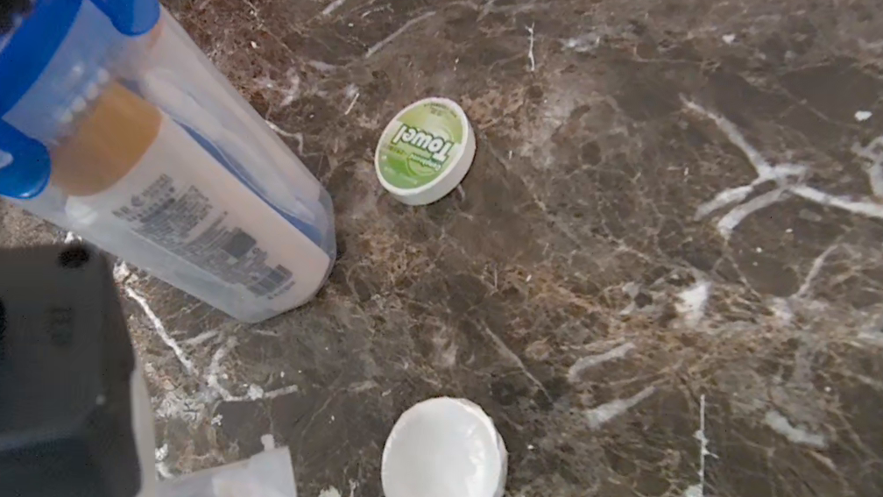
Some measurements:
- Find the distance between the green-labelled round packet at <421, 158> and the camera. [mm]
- About 257 millimetres
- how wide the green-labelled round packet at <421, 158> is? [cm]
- About 4.4 centimetres
